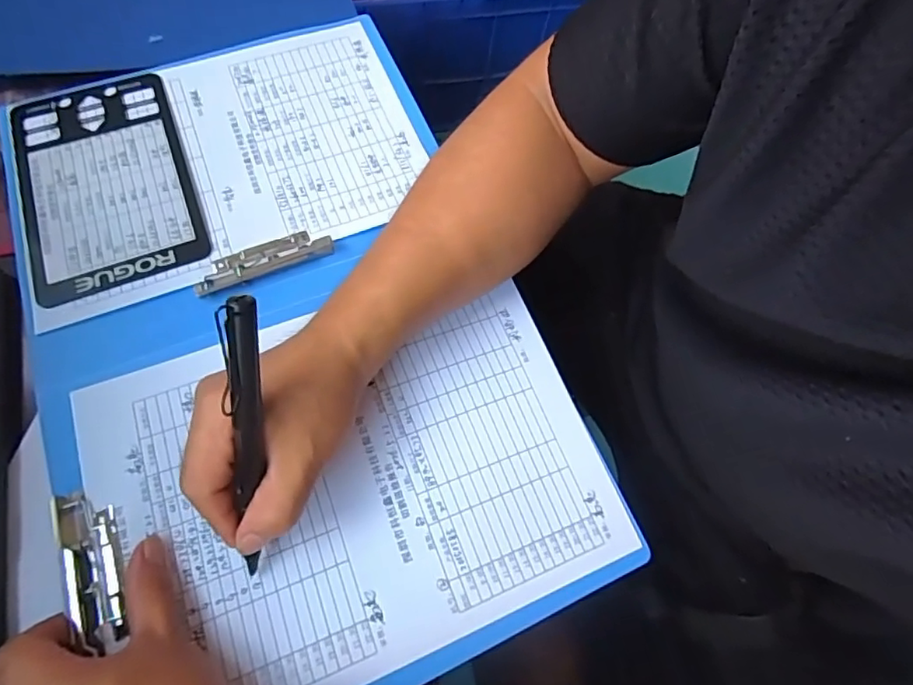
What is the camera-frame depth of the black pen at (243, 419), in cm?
27.9
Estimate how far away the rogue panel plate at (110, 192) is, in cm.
43.1
